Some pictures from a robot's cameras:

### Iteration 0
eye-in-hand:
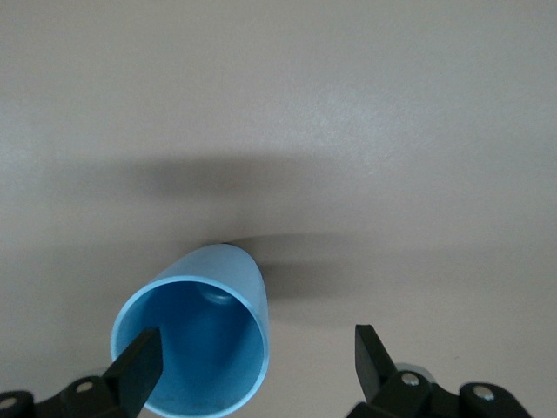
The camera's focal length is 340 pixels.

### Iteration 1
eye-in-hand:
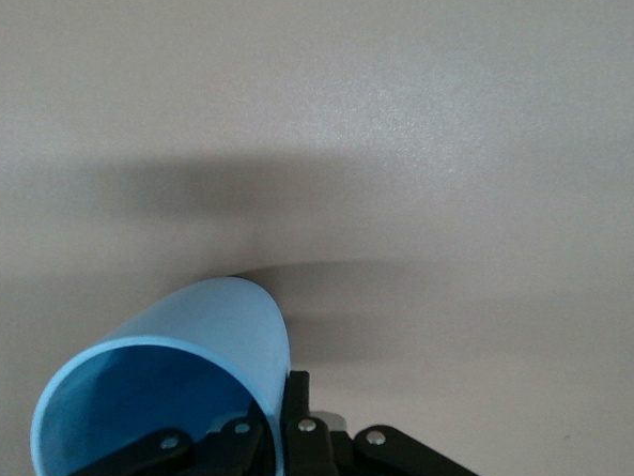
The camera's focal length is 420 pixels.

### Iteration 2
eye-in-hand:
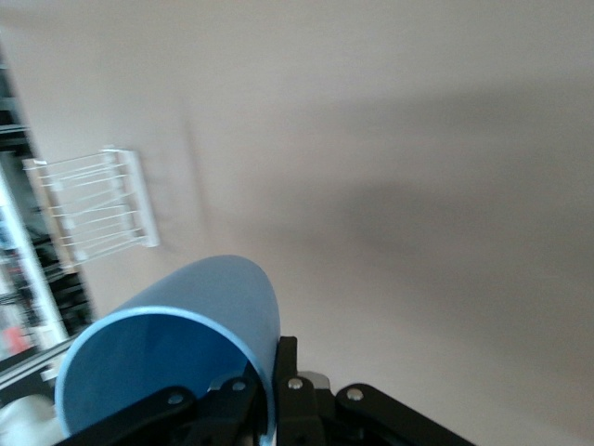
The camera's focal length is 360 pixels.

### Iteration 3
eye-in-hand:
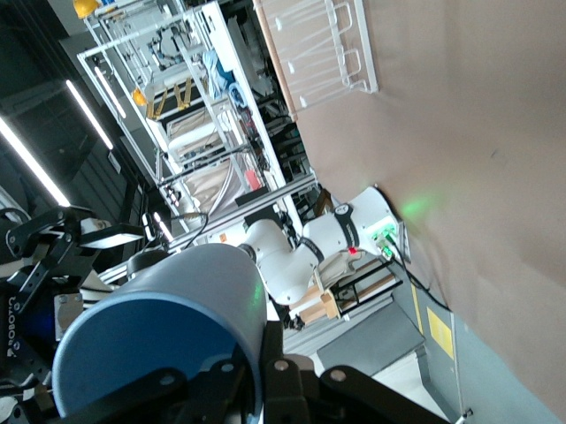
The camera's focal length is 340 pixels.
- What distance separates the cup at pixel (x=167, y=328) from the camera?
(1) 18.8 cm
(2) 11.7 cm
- 1
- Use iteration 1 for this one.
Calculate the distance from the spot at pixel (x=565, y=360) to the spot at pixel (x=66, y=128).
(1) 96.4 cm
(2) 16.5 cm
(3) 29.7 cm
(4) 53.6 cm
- 3
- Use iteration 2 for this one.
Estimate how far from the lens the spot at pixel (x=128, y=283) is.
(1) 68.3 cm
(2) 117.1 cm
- 2
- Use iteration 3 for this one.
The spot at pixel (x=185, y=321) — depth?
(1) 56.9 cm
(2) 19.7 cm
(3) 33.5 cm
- 2
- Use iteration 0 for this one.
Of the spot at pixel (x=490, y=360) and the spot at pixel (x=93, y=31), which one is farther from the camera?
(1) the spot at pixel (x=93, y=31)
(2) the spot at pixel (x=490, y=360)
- 2
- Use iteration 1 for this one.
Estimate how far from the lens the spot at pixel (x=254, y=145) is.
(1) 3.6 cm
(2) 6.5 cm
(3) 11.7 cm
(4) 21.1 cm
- 4
